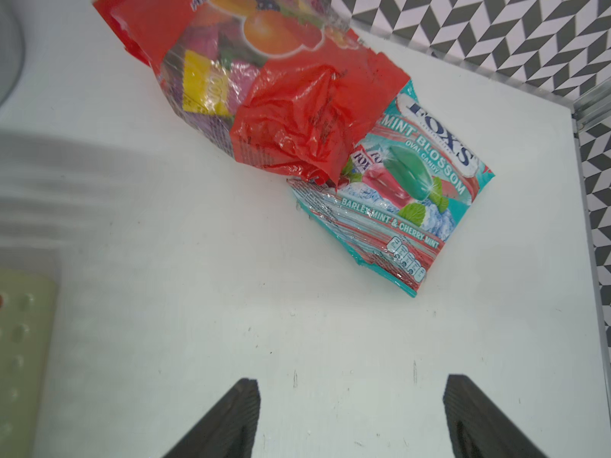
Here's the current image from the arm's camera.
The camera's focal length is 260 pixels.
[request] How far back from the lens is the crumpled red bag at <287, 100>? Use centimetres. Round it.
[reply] 17
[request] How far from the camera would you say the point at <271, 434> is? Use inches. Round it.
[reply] 7
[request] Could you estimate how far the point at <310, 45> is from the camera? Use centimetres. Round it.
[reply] 18
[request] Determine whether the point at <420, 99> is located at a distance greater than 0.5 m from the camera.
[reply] no
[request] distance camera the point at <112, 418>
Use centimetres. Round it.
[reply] 17
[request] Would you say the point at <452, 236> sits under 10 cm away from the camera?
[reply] no
